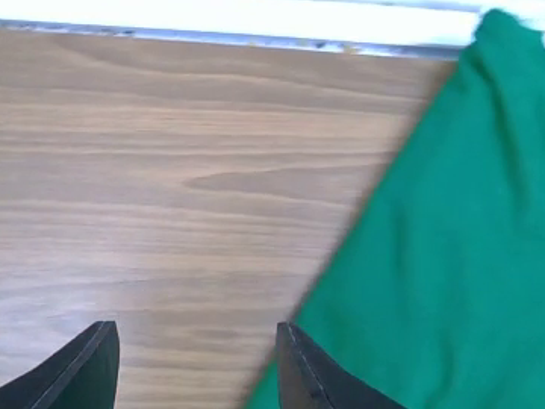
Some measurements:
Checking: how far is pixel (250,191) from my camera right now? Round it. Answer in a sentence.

The depth of pixel (250,191) is 29 centimeters.

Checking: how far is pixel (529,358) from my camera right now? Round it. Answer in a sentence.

The depth of pixel (529,358) is 29 centimeters.

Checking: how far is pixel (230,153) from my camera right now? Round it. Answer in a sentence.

The depth of pixel (230,153) is 29 centimeters.

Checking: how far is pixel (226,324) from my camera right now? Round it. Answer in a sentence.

The depth of pixel (226,324) is 28 centimeters.

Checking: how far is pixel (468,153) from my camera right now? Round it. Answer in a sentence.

The depth of pixel (468,153) is 31 centimeters.

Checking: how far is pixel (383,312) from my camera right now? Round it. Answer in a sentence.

The depth of pixel (383,312) is 28 centimeters.

